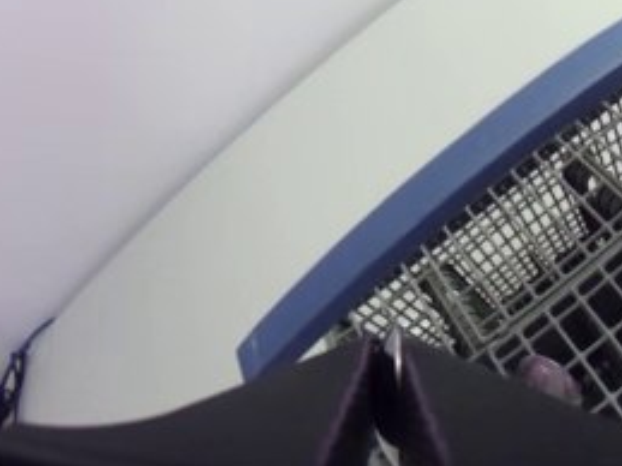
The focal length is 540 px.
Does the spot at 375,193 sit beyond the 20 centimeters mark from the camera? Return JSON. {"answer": true}
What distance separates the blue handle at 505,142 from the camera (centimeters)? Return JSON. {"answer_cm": 13.8}
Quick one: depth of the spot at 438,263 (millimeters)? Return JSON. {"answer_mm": 256}
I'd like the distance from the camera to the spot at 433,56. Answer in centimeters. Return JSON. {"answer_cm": 51.9}
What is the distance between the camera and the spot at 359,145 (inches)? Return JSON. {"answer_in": 20.5}
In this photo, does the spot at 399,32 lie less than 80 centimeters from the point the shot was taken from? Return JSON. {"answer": true}
